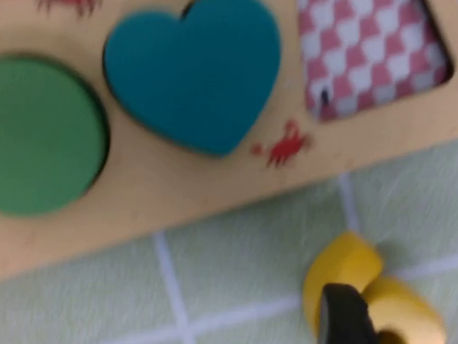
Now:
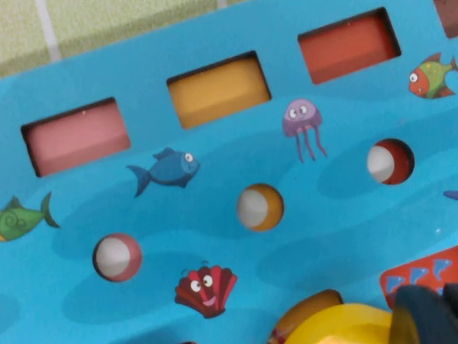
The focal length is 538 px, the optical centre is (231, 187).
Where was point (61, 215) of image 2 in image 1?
out of view
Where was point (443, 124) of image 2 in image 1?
out of view
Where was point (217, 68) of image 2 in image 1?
out of view
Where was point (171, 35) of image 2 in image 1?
out of view
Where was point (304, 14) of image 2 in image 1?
out of view
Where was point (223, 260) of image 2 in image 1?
out of view
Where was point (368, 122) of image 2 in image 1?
out of view
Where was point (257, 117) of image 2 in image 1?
out of view
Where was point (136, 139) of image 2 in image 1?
out of view
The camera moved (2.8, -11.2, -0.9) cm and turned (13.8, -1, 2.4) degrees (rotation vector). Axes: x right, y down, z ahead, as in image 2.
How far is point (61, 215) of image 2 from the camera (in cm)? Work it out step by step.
Same point in image 1: out of view, so can't triangulate
Depth by eye ~ 13.5 cm
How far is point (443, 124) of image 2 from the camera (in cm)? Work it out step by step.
Same point in image 1: out of view, so can't triangulate
Depth by eye ~ 14.2 cm
